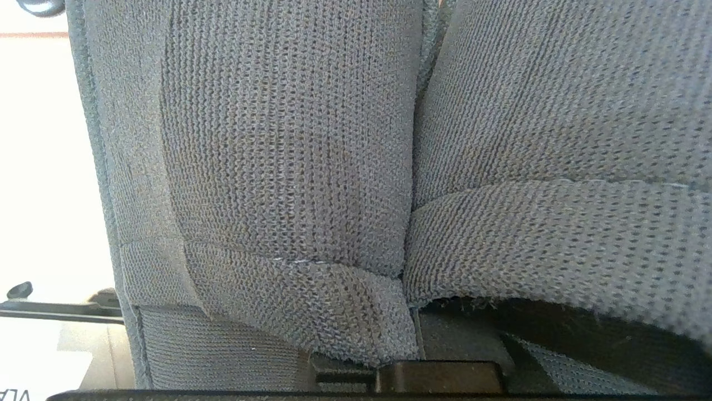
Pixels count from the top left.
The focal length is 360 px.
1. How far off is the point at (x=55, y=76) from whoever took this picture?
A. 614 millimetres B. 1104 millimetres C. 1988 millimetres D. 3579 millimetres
A.
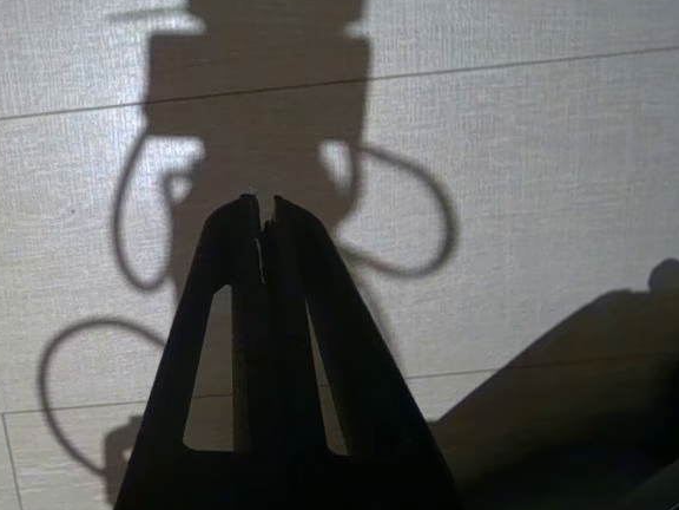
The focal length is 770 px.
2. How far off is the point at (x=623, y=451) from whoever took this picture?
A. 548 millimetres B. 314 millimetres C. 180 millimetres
A.
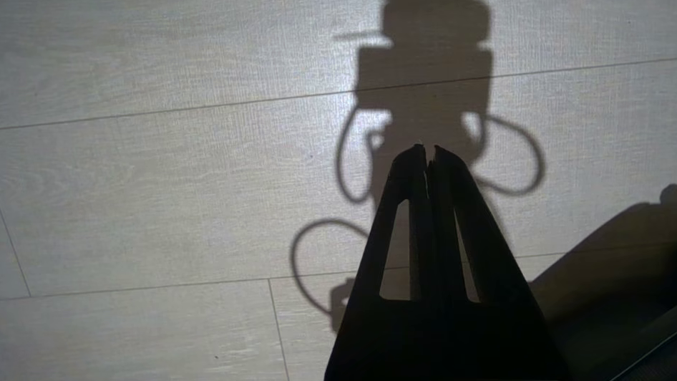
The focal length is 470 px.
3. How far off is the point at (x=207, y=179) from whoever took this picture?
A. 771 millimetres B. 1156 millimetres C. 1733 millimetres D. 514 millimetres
D.
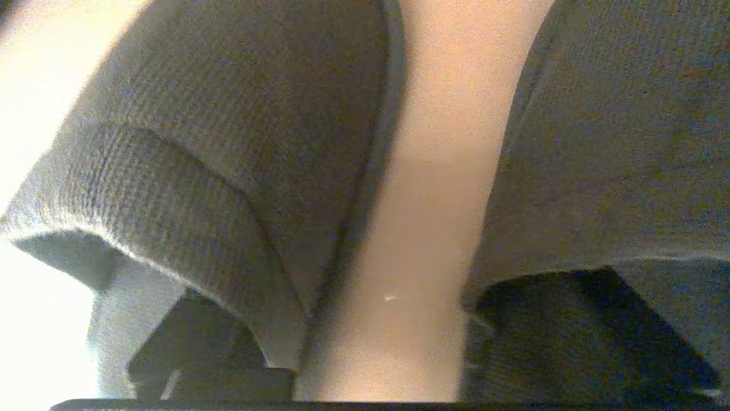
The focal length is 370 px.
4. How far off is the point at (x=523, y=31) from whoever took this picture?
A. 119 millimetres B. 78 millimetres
A.
